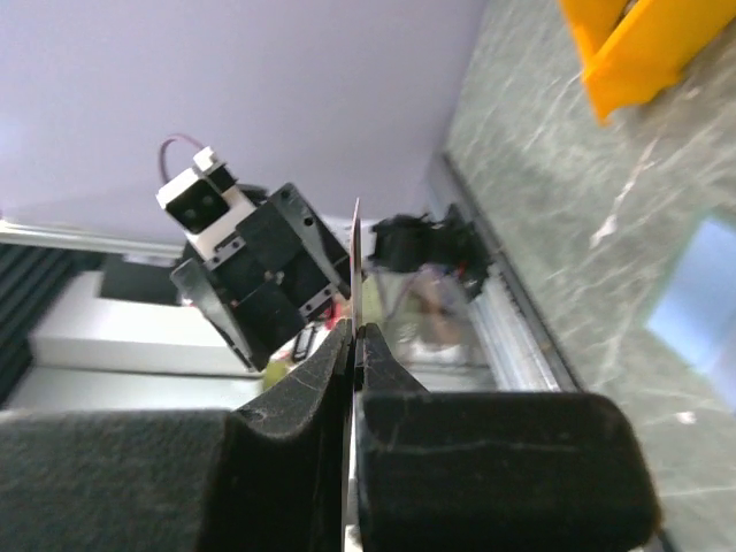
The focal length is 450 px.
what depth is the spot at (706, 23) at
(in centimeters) ~31.5 centimeters
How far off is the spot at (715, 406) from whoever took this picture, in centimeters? ~30.3 centimeters
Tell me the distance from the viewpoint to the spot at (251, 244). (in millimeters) ~359 millimeters
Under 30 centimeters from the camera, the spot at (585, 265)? No
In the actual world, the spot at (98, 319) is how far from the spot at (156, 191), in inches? ~107.2 inches
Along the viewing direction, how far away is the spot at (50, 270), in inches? ~121.7 inches
